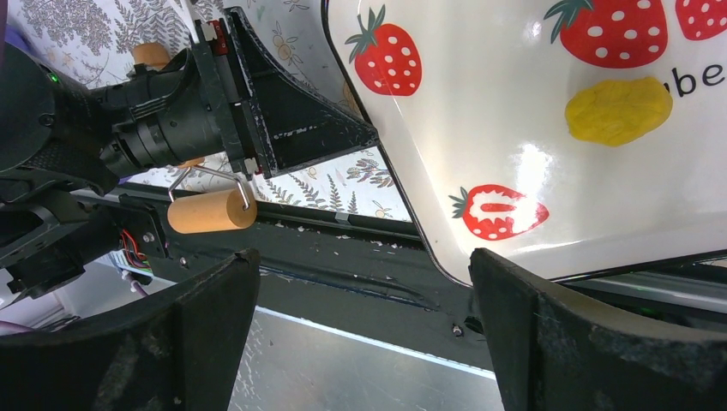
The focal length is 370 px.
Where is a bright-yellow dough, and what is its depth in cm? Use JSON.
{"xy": [619, 109], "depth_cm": 19.5}
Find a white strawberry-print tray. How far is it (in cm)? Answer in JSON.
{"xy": [468, 70], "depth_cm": 24.6}
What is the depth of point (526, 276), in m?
0.108
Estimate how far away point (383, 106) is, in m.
0.276
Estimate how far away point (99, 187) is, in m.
0.232
